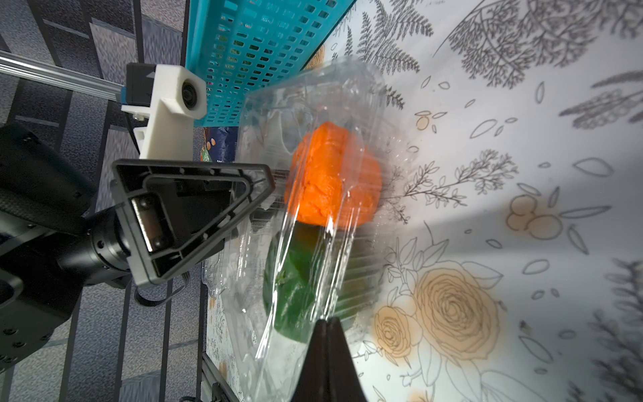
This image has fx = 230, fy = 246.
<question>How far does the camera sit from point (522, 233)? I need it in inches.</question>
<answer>around 3.5 inches</answer>
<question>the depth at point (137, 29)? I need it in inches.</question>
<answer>around 21.5 inches</answer>
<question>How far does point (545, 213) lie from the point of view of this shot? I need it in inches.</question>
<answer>around 3.3 inches</answer>
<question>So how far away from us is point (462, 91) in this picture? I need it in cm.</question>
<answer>around 11.2 centimeters</answer>
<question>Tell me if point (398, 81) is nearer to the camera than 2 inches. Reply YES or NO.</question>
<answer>NO</answer>
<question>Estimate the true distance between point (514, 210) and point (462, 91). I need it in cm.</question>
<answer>around 5.9 centimeters</answer>
